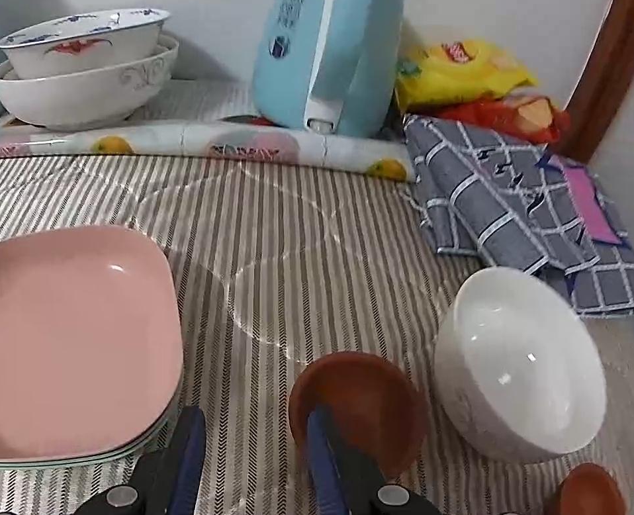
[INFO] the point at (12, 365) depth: 17.2 centimetres.
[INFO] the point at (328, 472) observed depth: 8.6 centimetres.
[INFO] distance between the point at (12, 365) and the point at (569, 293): 43.8 centimetres.
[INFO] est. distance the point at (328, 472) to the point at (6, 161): 39.7 centimetres.
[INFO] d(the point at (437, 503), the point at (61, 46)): 42.5 centimetres.
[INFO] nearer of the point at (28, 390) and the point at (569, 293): The point at (28, 390).
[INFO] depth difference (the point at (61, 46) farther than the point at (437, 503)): 6.8 centimetres.
